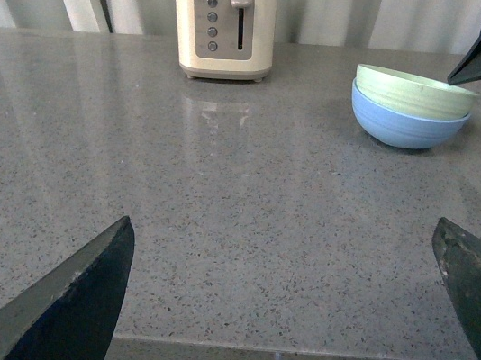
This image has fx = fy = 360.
> What's the approach-axis offset to the blue bowl at column 400, row 130 from the fingertips, in inches?
10.2 in.
> hmm, the blue bowl at column 400, row 130... left of my hand or right?
For the blue bowl at column 400, row 130, it's right.
